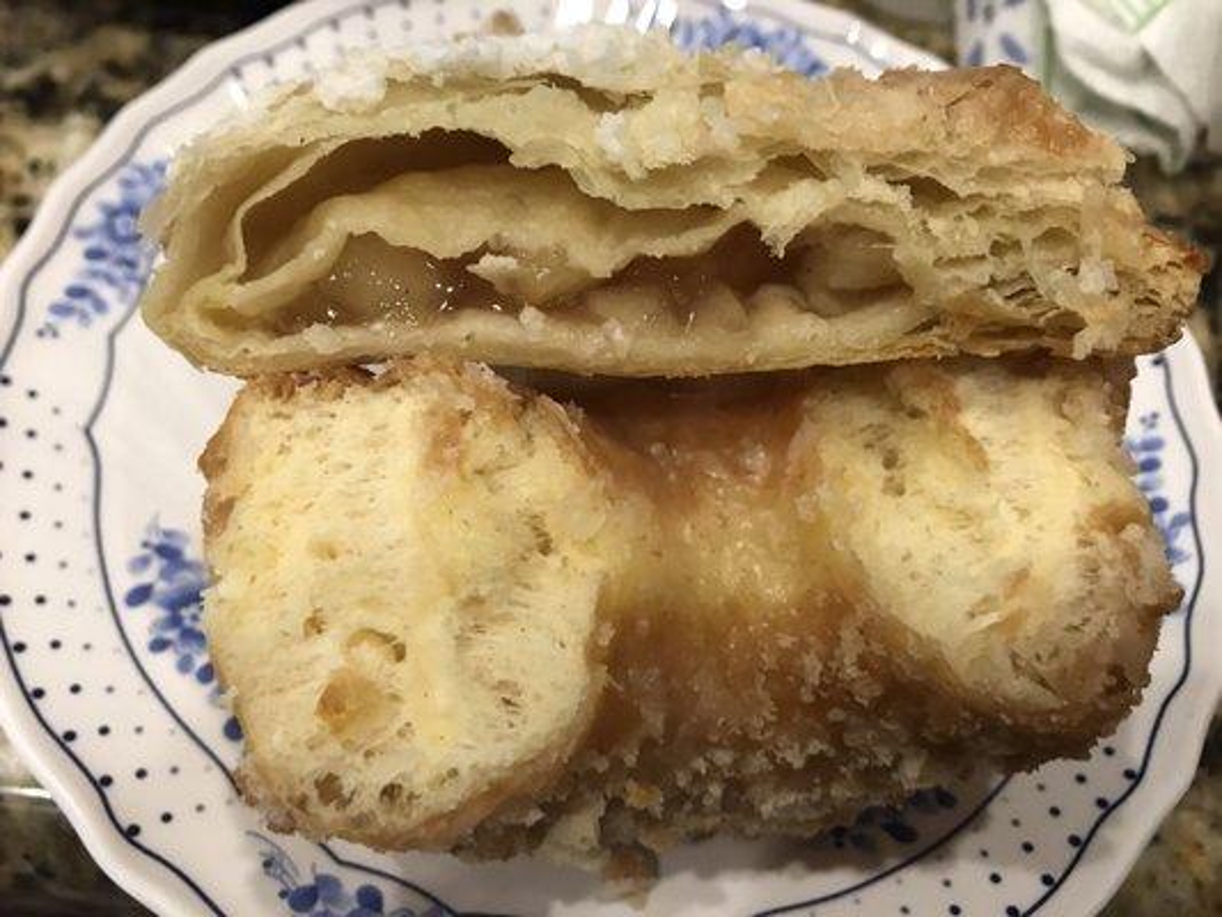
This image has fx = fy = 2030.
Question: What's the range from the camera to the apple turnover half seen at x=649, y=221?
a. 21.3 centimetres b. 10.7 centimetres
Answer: a

